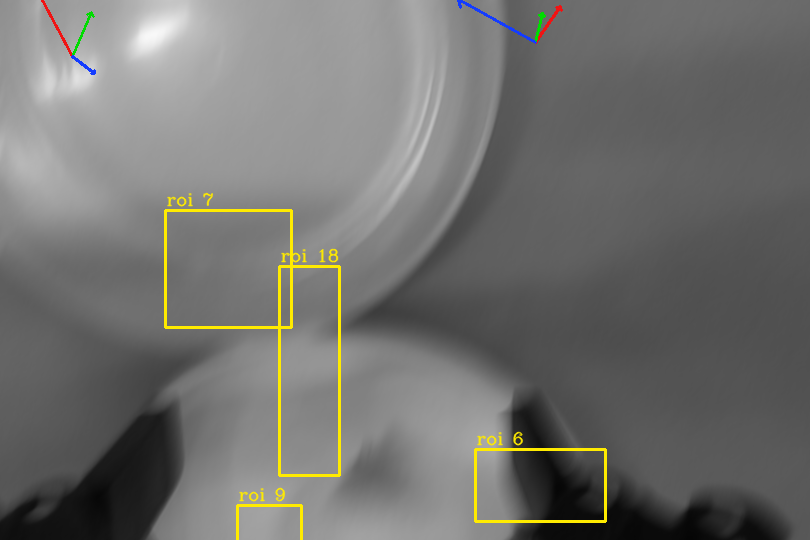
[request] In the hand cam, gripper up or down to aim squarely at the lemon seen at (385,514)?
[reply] down
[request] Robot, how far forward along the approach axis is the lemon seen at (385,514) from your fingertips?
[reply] 4cm
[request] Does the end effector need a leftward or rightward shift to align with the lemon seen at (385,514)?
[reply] right
